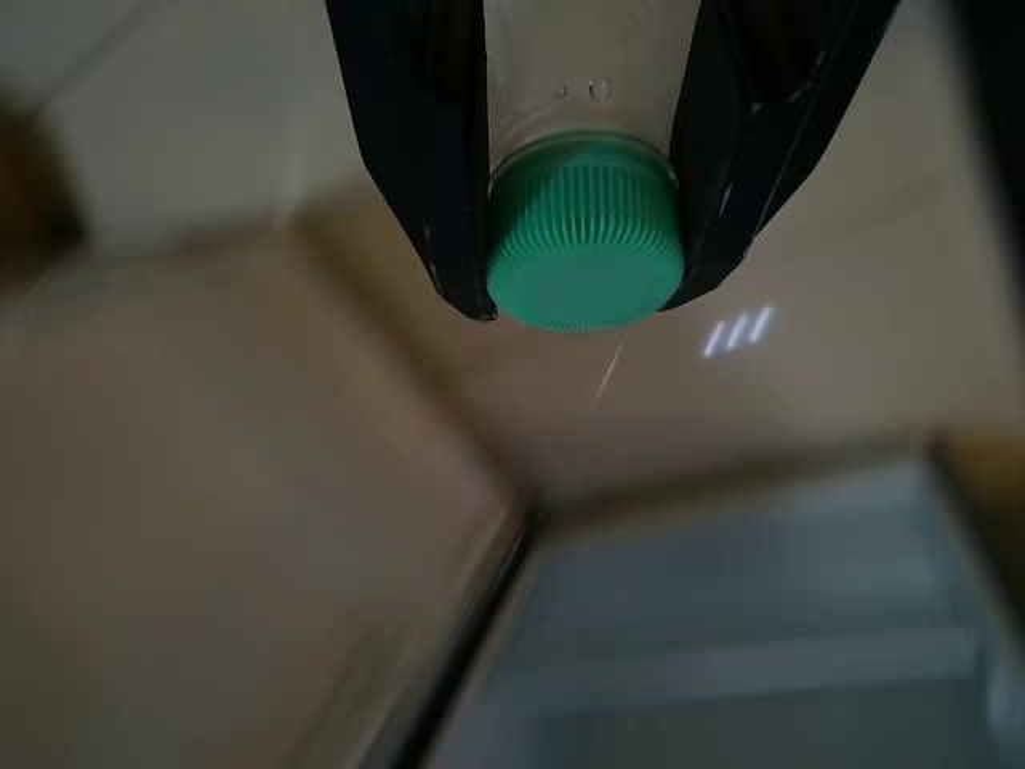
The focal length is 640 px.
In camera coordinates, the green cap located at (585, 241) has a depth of 8 cm.
